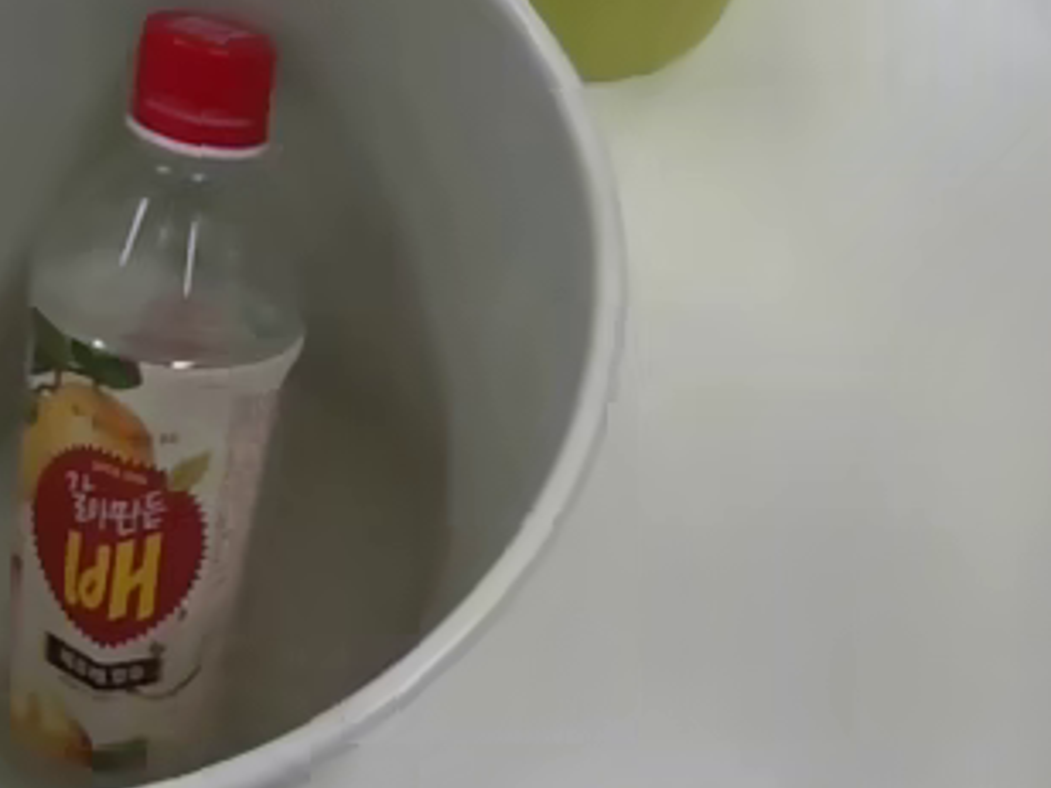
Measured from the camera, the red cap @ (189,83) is 31.1 cm away.
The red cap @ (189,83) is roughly 3.0 cm across.
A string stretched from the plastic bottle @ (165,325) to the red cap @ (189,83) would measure 5.7 cm.
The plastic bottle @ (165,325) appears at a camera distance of 32.2 cm.
